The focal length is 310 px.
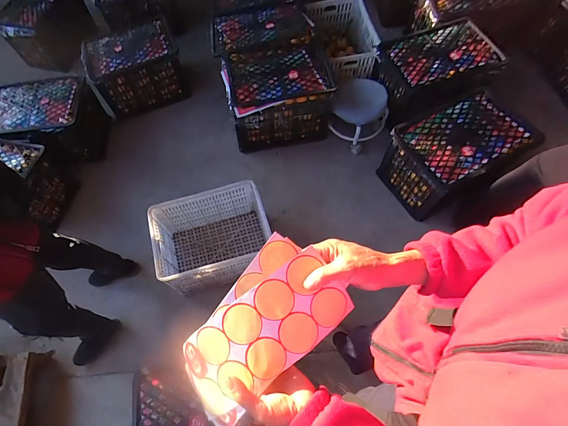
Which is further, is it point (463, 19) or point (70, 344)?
point (463, 19)

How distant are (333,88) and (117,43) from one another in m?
1.49

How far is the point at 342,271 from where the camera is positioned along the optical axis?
1.286 ft

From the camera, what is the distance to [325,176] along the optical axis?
6.011 feet

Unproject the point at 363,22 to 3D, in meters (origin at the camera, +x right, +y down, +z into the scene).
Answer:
(0.472, -1.158, 2.077)

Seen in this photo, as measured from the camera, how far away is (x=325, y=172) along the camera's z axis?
72.40 inches

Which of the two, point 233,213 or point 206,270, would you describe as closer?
point 206,270

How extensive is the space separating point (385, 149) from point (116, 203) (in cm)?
160.7

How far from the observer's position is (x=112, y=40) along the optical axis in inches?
81.65

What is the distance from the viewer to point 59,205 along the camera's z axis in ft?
5.53

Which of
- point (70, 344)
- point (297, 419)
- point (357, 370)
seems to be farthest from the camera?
point (70, 344)

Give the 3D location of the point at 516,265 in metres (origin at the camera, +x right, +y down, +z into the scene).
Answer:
(0.210, 0.050, 0.309)

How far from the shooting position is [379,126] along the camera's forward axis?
1.84m

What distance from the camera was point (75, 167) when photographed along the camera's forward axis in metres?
1.80

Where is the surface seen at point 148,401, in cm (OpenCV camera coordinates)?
(-45.3, 63.2, 96.6)

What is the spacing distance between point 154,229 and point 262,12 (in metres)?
1.52

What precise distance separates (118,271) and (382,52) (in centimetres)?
178.8

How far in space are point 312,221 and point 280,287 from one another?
1.35 metres

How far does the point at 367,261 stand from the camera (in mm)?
401

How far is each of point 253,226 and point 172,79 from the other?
3.950ft

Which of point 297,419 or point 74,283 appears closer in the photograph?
point 297,419

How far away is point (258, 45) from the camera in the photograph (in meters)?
1.83

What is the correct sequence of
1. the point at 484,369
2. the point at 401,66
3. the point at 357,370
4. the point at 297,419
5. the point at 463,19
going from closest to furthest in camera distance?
1. the point at 484,369
2. the point at 297,419
3. the point at 357,370
4. the point at 401,66
5. the point at 463,19
